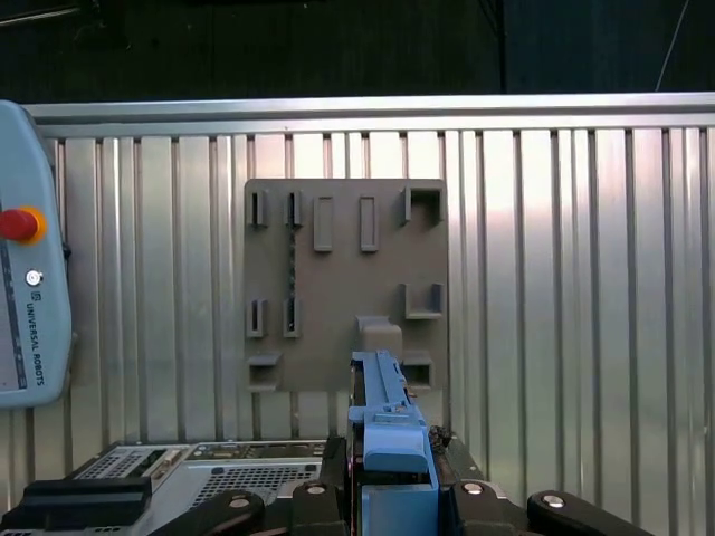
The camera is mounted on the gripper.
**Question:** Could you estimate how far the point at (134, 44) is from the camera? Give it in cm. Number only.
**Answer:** 126

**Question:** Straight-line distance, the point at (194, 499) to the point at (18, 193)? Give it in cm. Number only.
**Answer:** 32

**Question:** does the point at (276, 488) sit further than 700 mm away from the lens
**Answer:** No

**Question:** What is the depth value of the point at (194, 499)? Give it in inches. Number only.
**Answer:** 13

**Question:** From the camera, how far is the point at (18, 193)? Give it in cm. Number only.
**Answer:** 41

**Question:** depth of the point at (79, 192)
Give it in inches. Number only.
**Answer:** 18

